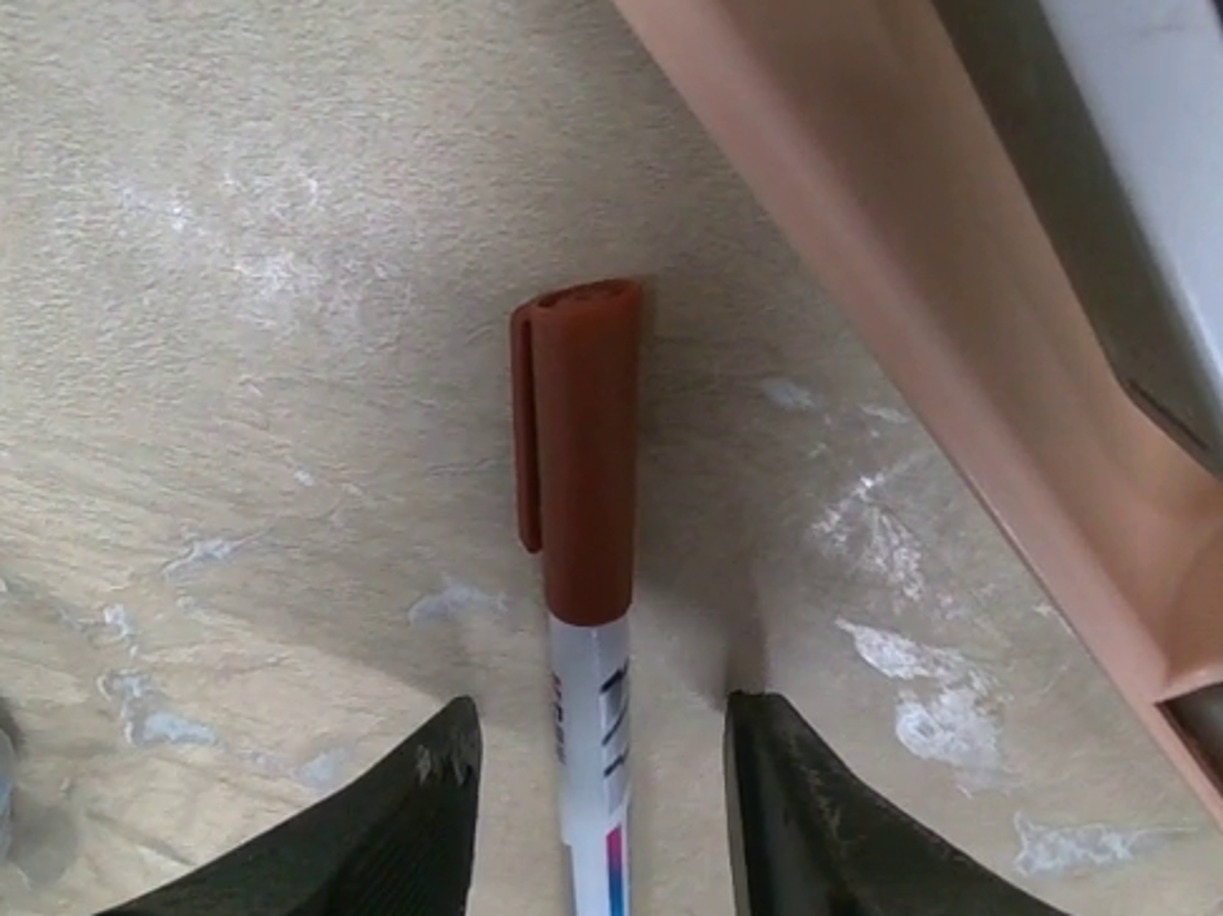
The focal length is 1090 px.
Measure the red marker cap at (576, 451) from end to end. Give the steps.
True size ≈ 4.1 cm
Edge pixels: (576, 288), (576, 622)
Size in the image = 622 - 288 = 334 px
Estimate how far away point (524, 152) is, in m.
0.115
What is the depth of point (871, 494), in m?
0.138
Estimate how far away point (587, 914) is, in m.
0.164
